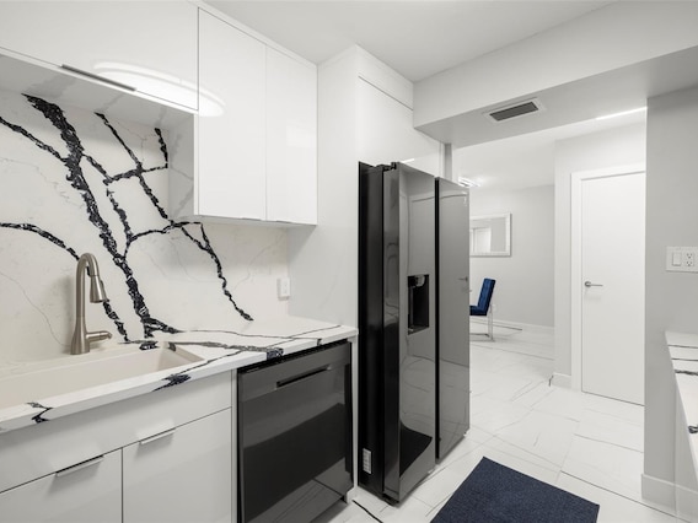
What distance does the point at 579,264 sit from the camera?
3208 millimetres

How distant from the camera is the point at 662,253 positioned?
5.57 ft

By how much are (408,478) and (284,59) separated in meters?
2.37

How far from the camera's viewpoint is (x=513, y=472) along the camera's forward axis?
2.01 meters

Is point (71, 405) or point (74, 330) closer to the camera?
point (71, 405)

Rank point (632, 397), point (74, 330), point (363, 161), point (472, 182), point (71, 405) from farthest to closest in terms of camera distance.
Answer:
point (472, 182) → point (632, 397) → point (363, 161) → point (74, 330) → point (71, 405)

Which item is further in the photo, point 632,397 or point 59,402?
point 632,397

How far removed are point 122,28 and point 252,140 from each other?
627 mm

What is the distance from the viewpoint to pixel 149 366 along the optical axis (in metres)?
1.57

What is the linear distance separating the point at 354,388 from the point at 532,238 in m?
5.33

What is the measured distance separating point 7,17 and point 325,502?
221 centimetres

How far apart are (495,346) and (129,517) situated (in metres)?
4.83

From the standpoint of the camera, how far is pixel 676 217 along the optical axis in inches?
65.3

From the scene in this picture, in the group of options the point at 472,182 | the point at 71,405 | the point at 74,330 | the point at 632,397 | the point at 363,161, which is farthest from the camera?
the point at 472,182

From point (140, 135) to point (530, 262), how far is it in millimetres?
6050

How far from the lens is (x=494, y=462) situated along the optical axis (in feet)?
6.92

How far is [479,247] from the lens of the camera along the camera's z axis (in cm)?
675

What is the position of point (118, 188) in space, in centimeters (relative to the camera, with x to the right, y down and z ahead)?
(-107, -34, 167)

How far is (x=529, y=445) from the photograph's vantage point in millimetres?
2300

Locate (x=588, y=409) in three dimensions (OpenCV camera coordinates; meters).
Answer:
(2.04, 1.26, 2.84)

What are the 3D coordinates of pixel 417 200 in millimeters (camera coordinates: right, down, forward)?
(369, -326, 1829)

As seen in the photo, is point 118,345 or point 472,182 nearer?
point 118,345

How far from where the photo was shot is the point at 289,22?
1745 millimetres
